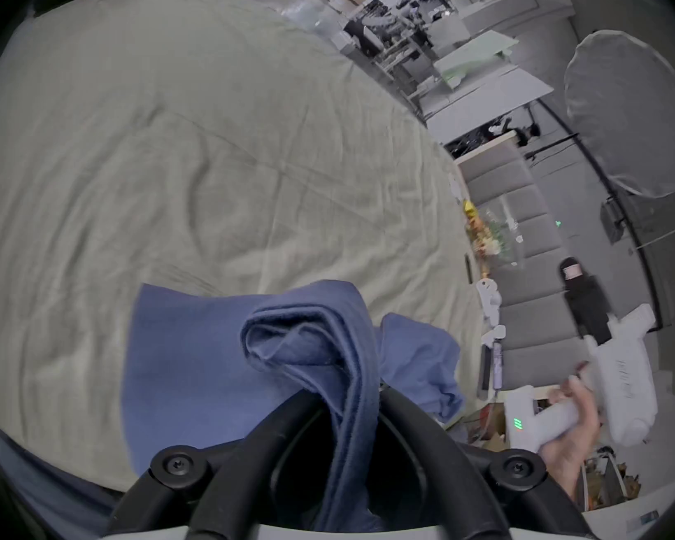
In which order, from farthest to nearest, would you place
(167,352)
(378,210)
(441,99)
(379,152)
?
(441,99), (379,152), (378,210), (167,352)

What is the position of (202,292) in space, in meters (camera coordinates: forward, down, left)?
(0.184, 0.020, 0.119)

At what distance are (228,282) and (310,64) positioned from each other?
1.871 ft

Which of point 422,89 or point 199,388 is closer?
point 199,388

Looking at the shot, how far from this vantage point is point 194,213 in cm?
19.5

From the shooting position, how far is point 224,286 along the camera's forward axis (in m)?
0.200

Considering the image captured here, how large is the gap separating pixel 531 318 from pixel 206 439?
3.014 feet

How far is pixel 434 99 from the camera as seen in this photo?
9.316ft

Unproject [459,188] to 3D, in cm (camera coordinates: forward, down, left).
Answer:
(88.3, -35.3, -52.6)

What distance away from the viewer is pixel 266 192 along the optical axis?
25.8cm

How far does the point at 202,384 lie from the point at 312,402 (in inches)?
5.05

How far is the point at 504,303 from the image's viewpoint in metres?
0.718

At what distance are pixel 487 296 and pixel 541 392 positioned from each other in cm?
38.3

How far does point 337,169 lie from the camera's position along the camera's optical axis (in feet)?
1.178

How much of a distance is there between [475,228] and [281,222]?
718 millimetres

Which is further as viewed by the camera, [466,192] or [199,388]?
[466,192]

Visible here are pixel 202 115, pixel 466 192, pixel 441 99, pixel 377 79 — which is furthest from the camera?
pixel 441 99

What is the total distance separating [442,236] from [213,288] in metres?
0.551

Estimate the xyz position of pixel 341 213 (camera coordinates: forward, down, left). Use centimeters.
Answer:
(33.4, -8.2, -0.5)

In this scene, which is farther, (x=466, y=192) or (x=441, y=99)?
(x=441, y=99)

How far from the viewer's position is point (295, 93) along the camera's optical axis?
0.353 m

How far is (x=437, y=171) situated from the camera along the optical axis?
2.466 ft

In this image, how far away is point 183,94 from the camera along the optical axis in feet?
0.668
